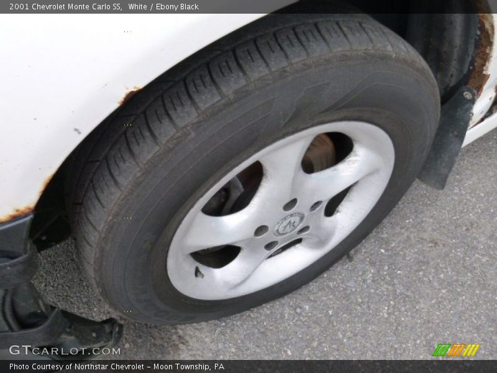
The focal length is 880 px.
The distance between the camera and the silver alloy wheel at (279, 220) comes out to 1.5m.
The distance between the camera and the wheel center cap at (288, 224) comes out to 1.6m.
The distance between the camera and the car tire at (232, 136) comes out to 1.3m.
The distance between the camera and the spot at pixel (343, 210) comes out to 1.7m.
